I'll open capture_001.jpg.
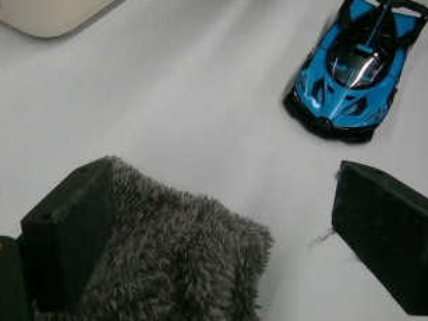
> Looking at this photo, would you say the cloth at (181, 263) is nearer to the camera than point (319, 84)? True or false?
true
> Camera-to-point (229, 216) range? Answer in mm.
171 mm
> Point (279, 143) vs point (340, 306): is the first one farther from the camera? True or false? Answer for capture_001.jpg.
true
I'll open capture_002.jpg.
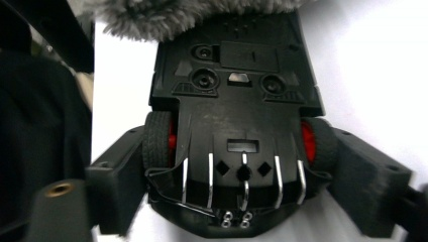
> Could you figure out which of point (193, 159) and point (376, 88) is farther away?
point (376, 88)
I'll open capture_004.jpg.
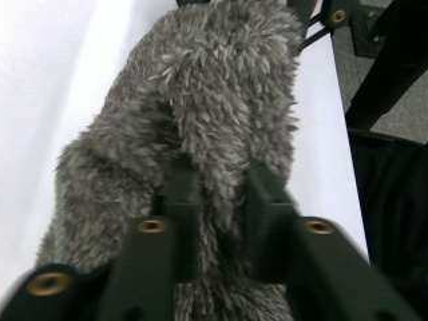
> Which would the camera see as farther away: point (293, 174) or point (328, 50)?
point (328, 50)
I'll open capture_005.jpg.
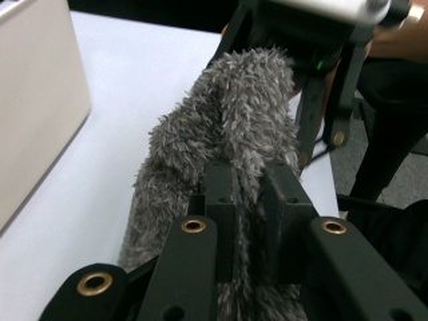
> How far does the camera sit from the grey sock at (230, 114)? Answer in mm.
96 mm
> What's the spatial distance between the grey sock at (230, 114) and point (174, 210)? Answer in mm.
37 mm
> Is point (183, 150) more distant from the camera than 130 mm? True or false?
false
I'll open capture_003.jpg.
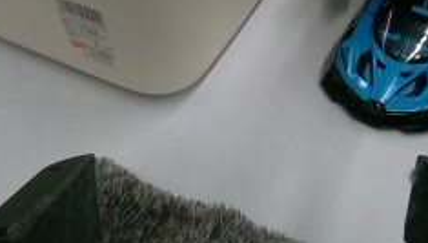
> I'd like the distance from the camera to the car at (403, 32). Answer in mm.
230 mm
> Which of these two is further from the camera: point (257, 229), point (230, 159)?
point (230, 159)
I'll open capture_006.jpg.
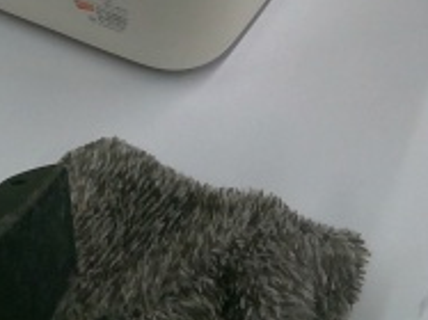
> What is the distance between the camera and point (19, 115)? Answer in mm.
226 mm
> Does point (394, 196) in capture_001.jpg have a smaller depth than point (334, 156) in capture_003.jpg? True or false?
true
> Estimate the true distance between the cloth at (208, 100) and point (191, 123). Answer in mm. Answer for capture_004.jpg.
9 mm
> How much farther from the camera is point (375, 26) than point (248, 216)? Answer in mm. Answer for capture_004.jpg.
1082 mm
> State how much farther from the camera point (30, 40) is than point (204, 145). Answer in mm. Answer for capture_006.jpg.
35 mm
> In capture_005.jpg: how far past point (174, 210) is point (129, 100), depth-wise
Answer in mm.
263 mm
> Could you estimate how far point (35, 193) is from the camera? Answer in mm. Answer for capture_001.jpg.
185 mm
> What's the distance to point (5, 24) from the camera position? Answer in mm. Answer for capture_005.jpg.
192 mm
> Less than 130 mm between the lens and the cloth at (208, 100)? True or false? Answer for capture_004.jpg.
true
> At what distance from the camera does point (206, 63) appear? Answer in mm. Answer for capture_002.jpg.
79 mm
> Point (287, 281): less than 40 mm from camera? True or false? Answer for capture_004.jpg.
false
